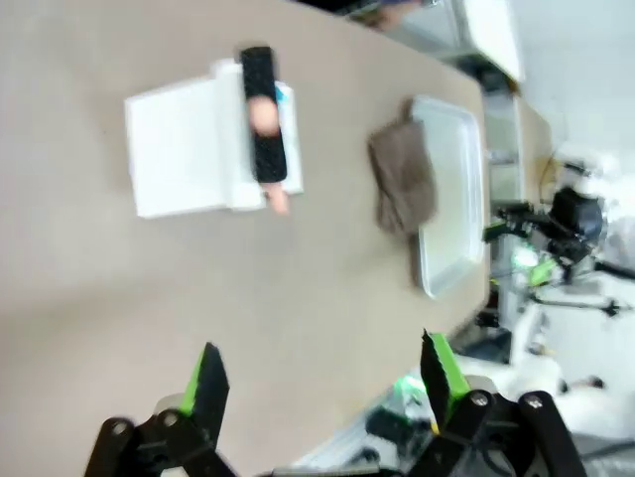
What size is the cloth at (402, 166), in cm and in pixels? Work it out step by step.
Actual size: about 17.6 cm
Edge pixels: (397, 124), (410, 233)
Size in the image = sqrt((410 - 397)^2 + (233 - 124)^2) = 110 px
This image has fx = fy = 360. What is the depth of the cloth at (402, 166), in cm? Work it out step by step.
Depth = focal length * actual size / size in the image = 360 * 17.6 / 110 = 57.6 cm
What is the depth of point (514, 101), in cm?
166.4
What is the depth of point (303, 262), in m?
0.424
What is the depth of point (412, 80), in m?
0.582
